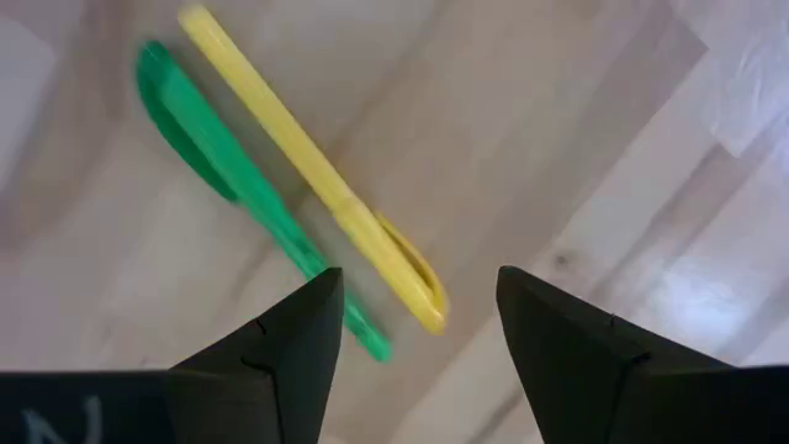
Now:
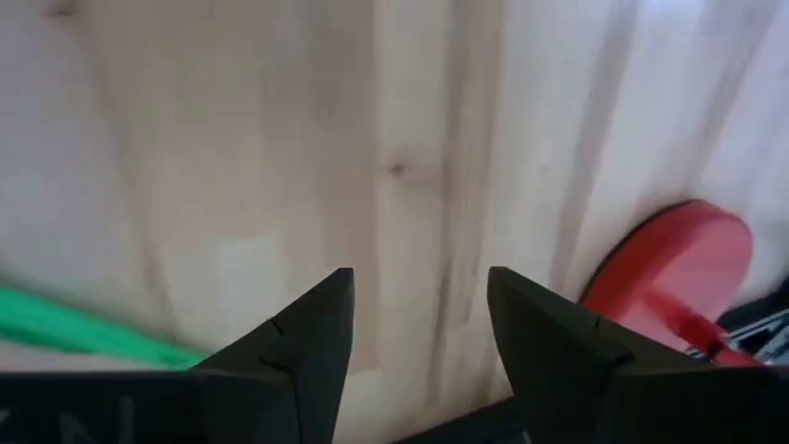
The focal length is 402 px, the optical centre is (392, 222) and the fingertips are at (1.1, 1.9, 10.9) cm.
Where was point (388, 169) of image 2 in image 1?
[555, 256]
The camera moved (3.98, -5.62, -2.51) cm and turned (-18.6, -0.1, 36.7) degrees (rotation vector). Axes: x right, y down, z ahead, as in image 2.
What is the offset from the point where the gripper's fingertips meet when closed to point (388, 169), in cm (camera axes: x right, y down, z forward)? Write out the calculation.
In image 1: (555, 256)
Lens distortion: small
Corrected for the turn = (555, 256) rotated by (18.6, 0.1, -36.7) degrees = (511, 19)
Disparity in y = 19 - 169 = -150 px
Pixels from centre = 19 - 222 = -203 px
Depth = (focal length * move down - pixels from centre * move ahead) / disparity = (402 * (-5.62) - (-203) * (-2.51)) / (-150) = (-2259.24 - 509.53) / (-150) = -2768.77 / (-150) = 18.5 cm
Right of the camera = (x - centre x) * depth / focal length = (388 - 392) * 18.5 / 402 = -0.2 cm
Down from the camera = (y - centre y) * depth / focal length = (169 - 222) * 18.5 / 402 = -2.4 cm
Offset = (right, down, depth) - fingertips = (-0.2, -2.4, 18.5) - (1.1, 1.9, 10.9) = (-1.3, -4.3, 7.6) cm
Is that point where the fingertips would close? no
